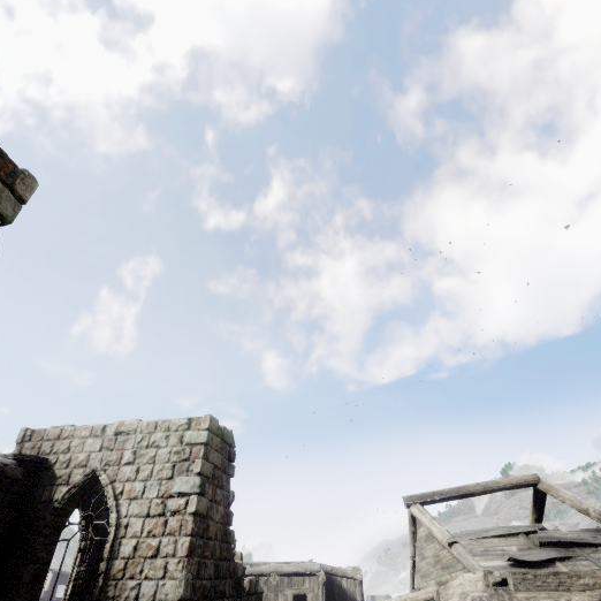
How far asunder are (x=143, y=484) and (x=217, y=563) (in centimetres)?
283

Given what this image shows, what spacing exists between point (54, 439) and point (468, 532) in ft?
40.2

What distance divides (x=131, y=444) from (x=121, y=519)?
1.84m

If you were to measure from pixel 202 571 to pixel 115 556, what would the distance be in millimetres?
2014

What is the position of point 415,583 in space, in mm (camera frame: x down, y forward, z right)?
(11381, 13859, 4593)

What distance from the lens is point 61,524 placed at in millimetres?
9146

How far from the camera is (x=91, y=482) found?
961 cm

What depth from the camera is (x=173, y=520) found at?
8465 mm

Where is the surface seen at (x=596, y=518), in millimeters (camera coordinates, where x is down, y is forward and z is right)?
(6534, 10293, 8805)

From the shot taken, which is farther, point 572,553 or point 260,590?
point 260,590

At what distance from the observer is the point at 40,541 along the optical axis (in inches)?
347

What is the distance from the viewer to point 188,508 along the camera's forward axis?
855 cm

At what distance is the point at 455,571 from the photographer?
9.83 meters

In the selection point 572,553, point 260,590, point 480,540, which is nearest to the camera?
point 572,553

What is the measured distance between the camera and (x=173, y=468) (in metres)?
9.26

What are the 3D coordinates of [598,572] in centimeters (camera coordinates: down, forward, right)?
(627, 785, 682)

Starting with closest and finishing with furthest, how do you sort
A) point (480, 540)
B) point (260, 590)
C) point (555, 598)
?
point (555, 598) < point (480, 540) < point (260, 590)

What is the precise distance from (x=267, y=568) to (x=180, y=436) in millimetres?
11633

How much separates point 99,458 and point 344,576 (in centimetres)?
1557

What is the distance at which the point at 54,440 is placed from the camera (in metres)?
10.5

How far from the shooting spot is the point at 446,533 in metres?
10.5

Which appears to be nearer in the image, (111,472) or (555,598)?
(555,598)

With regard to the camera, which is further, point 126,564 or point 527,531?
point 527,531
